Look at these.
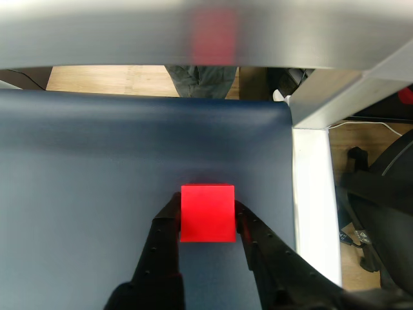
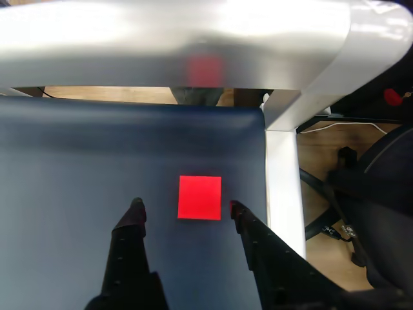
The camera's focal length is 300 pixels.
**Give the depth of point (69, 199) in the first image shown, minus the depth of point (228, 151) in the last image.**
-3.4 centimeters

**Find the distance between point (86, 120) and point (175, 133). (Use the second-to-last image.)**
roughly 6.7 centimeters

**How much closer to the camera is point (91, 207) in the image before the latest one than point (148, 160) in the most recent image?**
3.0 centimeters

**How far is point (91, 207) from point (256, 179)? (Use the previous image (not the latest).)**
roughly 11.5 centimeters

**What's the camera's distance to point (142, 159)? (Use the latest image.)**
roughly 22.1 centimeters

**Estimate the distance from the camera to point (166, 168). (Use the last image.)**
roughly 22.0 centimeters

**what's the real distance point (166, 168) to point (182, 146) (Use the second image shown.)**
roughly 2.1 centimeters

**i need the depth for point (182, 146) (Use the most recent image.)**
roughly 22.3 centimeters

